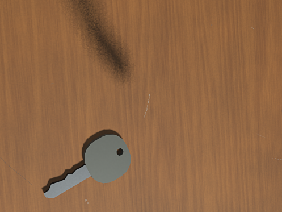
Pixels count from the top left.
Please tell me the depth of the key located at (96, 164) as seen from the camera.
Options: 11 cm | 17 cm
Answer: 17 cm
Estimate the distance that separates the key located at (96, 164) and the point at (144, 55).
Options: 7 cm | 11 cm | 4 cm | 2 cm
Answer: 7 cm
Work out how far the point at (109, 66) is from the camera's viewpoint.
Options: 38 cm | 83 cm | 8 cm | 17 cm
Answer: 17 cm
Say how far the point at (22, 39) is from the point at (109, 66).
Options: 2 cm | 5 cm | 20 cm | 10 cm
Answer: 5 cm
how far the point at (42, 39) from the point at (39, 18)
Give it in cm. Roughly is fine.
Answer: 1 cm
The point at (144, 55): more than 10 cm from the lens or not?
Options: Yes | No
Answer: Yes
